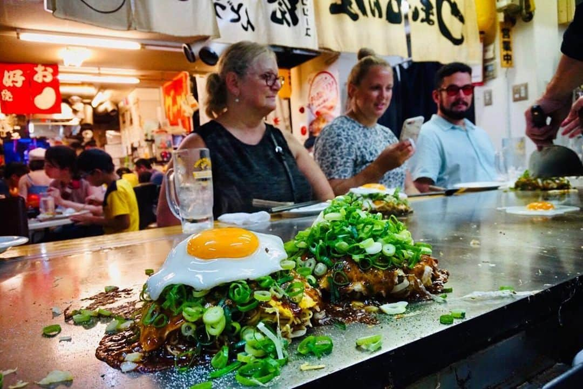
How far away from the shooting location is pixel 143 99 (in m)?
9.71

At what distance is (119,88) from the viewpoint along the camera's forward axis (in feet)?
32.9

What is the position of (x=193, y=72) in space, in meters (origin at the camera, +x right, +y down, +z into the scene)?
(-1.91, -2.38, 8.01)

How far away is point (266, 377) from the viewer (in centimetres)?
66

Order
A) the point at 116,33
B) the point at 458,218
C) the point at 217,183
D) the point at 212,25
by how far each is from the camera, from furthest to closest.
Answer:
the point at 116,33 > the point at 212,25 > the point at 217,183 > the point at 458,218

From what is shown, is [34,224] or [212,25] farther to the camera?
[34,224]

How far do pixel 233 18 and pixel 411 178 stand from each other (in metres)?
2.32

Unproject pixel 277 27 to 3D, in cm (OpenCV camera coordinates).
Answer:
(-13, -156, 382)

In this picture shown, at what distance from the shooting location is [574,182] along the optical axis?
3.34 meters

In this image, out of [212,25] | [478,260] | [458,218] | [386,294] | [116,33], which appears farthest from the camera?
[116,33]

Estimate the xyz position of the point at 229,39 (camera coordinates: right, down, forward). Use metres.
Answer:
(-0.54, -1.36, 3.59)

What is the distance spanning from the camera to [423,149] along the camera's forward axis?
4320mm

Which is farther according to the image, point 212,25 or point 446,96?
point 446,96

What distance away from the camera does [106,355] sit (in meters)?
0.78

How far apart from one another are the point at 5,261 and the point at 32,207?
197 inches

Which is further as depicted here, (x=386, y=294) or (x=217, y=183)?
(x=217, y=183)

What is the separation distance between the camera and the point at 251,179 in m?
2.79

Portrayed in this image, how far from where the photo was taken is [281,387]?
2.11ft

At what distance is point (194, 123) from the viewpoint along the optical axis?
738 centimetres

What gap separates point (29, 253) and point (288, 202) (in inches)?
61.3

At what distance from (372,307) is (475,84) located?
5.98 meters

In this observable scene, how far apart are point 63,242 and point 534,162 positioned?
118 inches

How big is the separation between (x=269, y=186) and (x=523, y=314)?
2.04 metres
